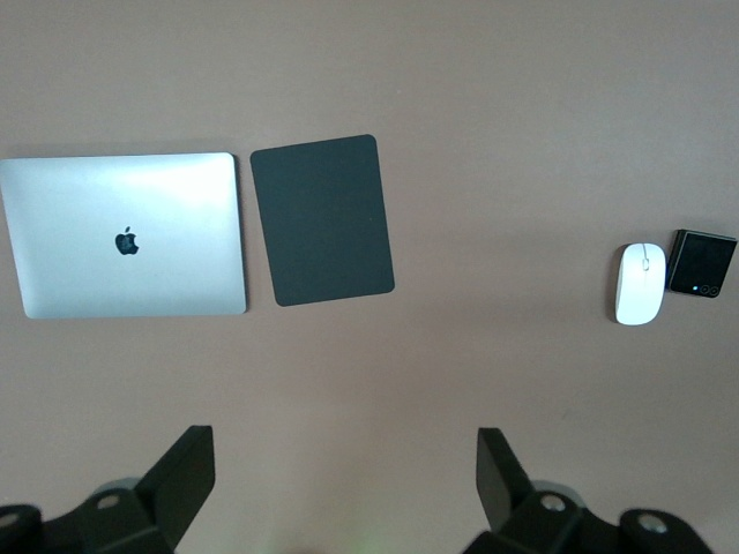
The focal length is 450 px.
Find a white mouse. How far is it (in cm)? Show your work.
Pixel: (642, 274)
Endpoints: (636, 324), (646, 243)
Size in the image = sqrt((646 - 636)**2 + (324 - 243)**2) = 82 px
Real size ~ 11.1 cm
Depth = focal length * real size / size in the image = 450 * 11.1 / 82 = 60.9 cm
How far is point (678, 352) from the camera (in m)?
0.633
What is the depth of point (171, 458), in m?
0.126
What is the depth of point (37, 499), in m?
0.668
